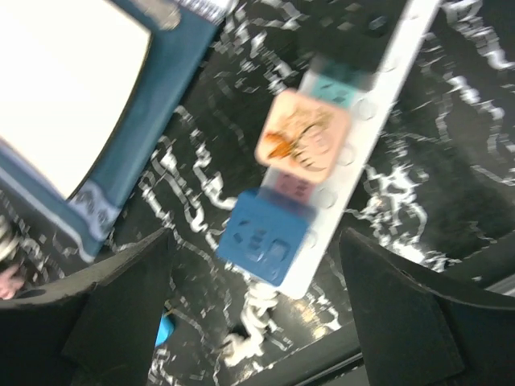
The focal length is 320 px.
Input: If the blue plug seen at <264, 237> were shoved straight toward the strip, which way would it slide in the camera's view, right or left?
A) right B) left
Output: A
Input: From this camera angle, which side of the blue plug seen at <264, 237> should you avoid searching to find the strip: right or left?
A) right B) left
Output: B
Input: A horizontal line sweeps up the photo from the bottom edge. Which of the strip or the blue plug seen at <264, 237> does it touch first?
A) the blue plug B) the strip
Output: A
